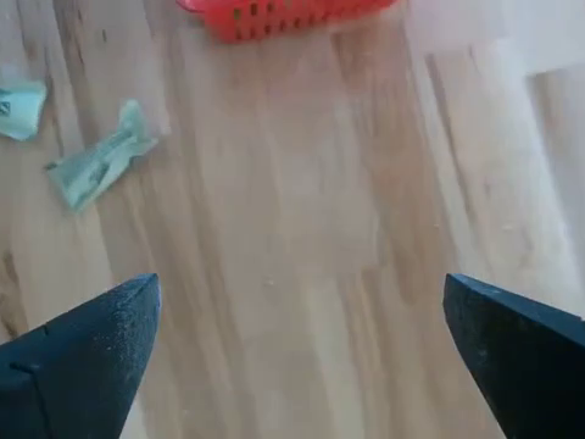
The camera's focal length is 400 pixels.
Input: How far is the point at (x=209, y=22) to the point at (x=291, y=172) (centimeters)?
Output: 7.5 centimeters
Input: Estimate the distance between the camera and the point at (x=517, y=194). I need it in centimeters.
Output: 20.2 centimeters
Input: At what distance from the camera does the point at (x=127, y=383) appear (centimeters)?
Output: 8.6 centimeters
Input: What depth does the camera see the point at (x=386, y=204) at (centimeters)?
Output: 19.7 centimeters
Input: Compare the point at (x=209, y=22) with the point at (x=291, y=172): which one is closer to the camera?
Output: the point at (x=209, y=22)
